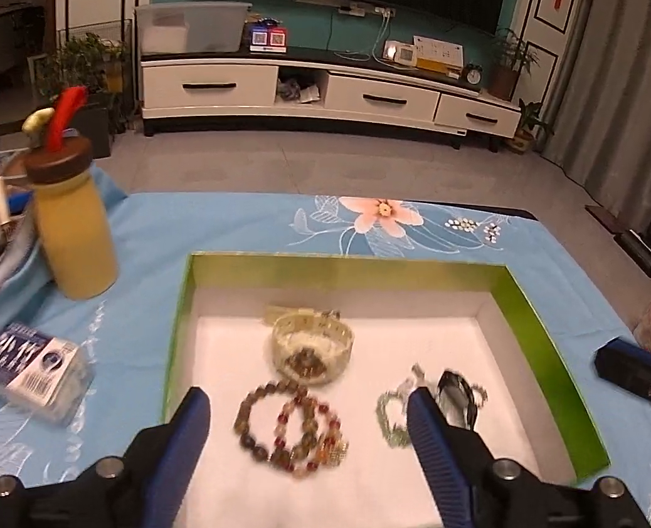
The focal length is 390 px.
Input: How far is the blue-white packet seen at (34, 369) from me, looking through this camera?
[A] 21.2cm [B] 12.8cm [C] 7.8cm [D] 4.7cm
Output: A
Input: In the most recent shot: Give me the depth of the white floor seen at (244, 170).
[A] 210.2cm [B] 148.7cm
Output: B
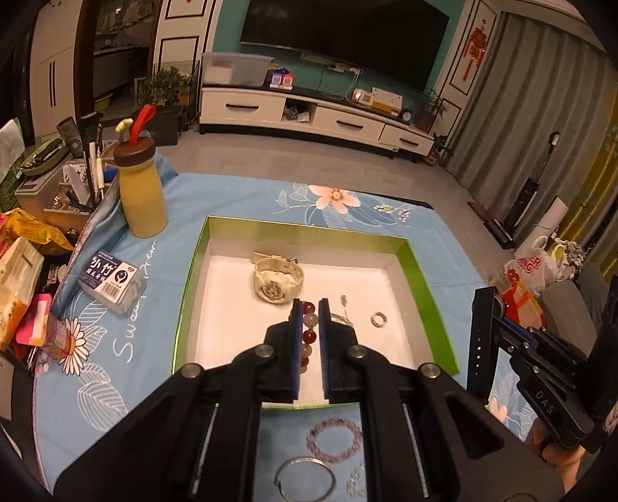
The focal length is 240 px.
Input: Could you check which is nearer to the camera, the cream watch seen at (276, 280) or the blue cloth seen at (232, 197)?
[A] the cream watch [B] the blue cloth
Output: A
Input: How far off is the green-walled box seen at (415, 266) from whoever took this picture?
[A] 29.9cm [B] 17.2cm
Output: A
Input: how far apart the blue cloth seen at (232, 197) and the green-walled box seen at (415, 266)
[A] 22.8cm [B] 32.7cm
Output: B
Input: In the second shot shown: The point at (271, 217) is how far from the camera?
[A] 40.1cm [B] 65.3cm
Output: A
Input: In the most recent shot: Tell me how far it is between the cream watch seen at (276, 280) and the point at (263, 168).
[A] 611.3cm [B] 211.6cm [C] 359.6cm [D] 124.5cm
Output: D
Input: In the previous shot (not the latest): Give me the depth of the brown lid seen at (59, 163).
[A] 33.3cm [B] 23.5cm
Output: B
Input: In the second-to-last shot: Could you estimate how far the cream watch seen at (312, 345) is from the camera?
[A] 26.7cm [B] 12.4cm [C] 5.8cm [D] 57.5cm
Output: A
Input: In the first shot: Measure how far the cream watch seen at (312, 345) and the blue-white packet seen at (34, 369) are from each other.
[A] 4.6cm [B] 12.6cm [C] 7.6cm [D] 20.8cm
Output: D
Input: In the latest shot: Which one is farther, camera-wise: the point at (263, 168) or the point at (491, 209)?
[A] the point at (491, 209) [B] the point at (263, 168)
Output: A
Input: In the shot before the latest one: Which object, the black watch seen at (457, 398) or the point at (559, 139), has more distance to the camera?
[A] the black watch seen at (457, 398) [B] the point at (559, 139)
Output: B
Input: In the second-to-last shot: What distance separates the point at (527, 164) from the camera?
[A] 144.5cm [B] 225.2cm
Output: B
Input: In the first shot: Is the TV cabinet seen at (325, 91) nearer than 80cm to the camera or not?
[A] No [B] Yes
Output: A
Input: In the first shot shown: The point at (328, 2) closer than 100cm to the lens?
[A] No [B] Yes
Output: A
